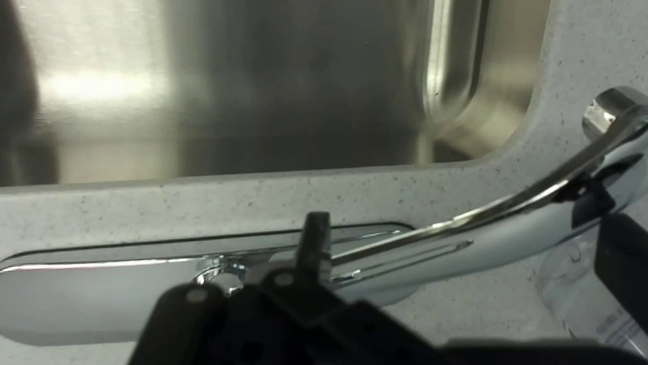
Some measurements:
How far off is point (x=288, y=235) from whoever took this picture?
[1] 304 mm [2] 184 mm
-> [1]
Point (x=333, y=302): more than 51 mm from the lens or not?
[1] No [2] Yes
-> [2]
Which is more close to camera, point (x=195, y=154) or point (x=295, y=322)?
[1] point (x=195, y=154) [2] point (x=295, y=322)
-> [2]
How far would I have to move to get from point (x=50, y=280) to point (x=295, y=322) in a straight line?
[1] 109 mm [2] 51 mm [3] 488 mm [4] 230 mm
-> [4]
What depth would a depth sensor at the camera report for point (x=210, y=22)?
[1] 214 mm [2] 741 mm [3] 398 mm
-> [3]
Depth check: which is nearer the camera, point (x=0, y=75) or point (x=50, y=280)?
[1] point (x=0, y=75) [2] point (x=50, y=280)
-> [2]
